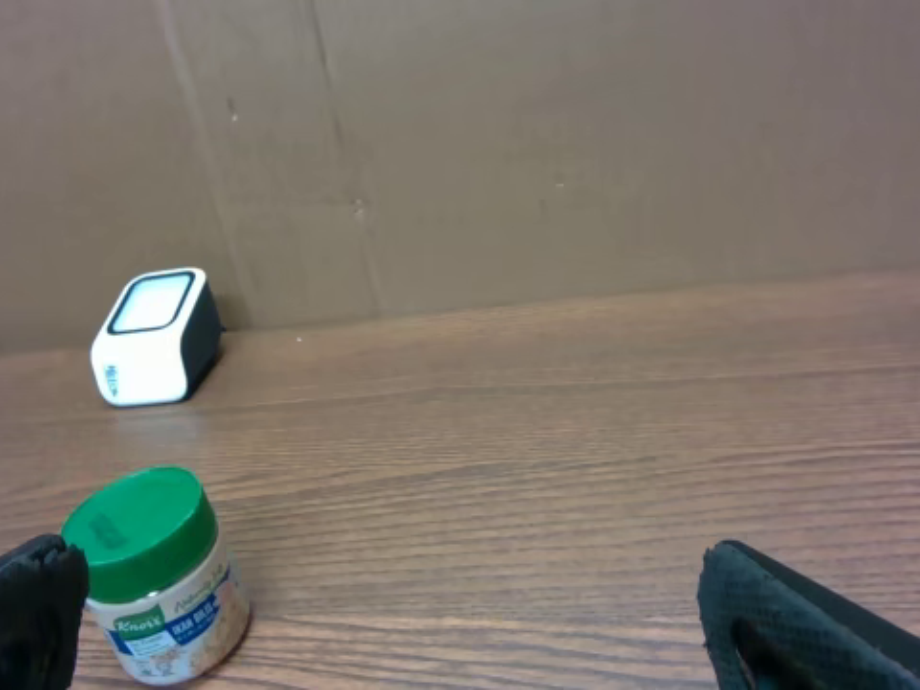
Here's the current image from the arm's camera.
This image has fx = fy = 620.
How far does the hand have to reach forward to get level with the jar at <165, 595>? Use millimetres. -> That'd be 129 mm.
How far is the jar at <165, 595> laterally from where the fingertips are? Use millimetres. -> Around 106 mm to the left.
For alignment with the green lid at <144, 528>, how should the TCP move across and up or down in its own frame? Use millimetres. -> It's 118 mm to the left and 120 mm down.
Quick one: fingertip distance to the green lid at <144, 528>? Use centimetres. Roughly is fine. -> 22 cm, roughly.
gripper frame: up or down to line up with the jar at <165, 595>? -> In the gripper frame, pointing straight at the jar at <165, 595> requires the gripper to move down.
